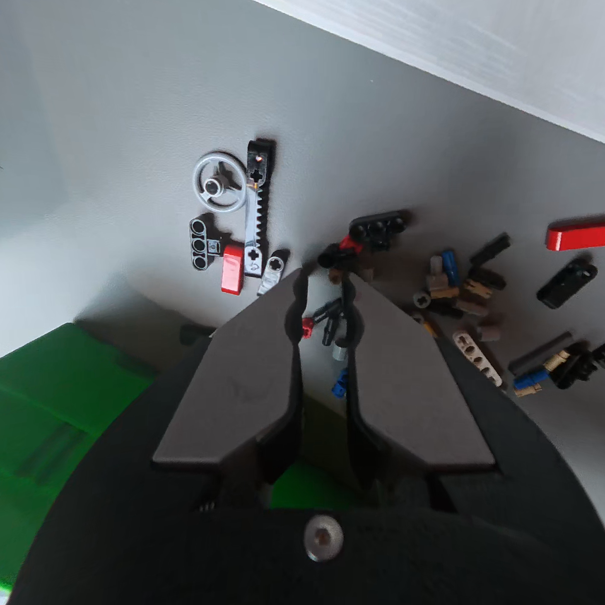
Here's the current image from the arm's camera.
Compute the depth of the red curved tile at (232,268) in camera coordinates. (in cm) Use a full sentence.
Relative to the camera, the red curved tile at (232,268) sits at a depth of 15.1 cm.
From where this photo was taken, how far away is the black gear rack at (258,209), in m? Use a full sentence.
The black gear rack at (258,209) has a depth from the camera of 0.138 m.
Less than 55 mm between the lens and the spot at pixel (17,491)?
no
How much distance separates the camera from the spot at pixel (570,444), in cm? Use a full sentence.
Along the camera's viewing axis, the spot at pixel (570,444) is 18.1 cm out.
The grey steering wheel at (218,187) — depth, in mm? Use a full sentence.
The depth of the grey steering wheel at (218,187) is 135 mm.
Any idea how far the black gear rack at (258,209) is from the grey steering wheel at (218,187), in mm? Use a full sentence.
Going straight from the black gear rack at (258,209) to the grey steering wheel at (218,187) covers 17 mm.
